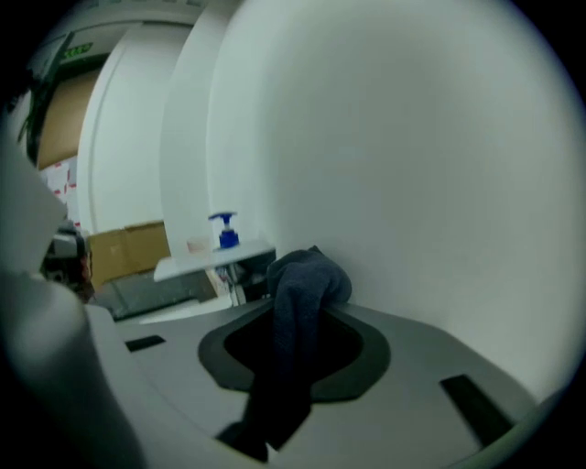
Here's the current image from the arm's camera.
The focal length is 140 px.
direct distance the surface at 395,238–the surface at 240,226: 12.0 in
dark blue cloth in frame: YES
